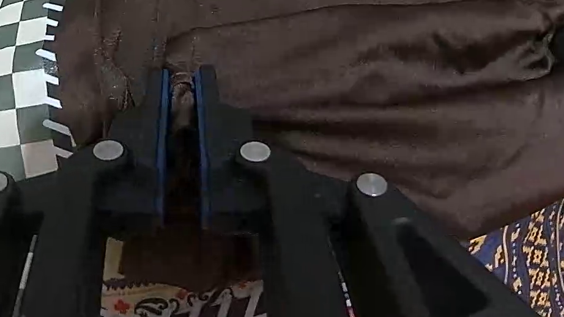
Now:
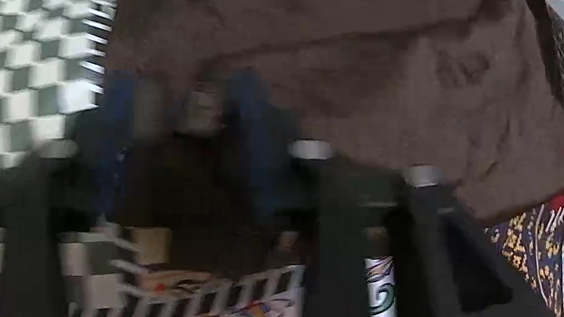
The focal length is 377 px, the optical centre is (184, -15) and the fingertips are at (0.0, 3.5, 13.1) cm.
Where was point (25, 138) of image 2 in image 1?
out of view
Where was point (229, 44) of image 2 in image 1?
[202, 19]
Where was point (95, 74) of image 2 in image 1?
[49, 62]
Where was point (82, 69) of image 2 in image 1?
[37, 58]
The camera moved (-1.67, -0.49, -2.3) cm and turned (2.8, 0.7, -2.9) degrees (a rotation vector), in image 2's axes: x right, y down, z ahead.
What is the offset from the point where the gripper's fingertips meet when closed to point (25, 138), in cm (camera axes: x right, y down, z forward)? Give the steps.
Match in image 1: out of view, so can't triangulate
Depth ≈ 14.5 cm
Right of the camera ≈ -7.0 cm
Down from the camera ≈ 6.8 cm
Offset = (right, down, depth) − fingertips = (-7.0, 6.8, 14.5) − (0.0, 3.5, 13.1) = (-7.0, 3.3, 1.4) cm
Would the fingertips close on that exact spot? no
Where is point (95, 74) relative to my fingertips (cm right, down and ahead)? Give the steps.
Match in image 1: (49, 62)
Lens distortion: small
Corrected for the turn = (49, 62) rotated by (-2.8, -0.7, 2.9) degrees = (38, 75)
Disparity in x = 38 − 95 = -57 px
Pixels from centre = 38 − 184 = -146 px
Depth = (focal length × move right − pixels from centre × move ahead) ÷ disparity = (377 × (-1.67) − (-146) × (-2.3)) ÷ (-57) = (-629.59 − 335.8) ÷ (-57) = -965.39 ÷ (-57) = 16.9 cm
Right of the camera ≈ -4.2 cm
Down from the camera ≈ 4.2 cm
Offset = (right, down, depth) − fingertips = (-4.2, 4.2, 16.9) − (0.0, 3.5, 13.1) = (-4.2, 0.7, 3.8) cm
Would the fingertips close on that exact spot? no
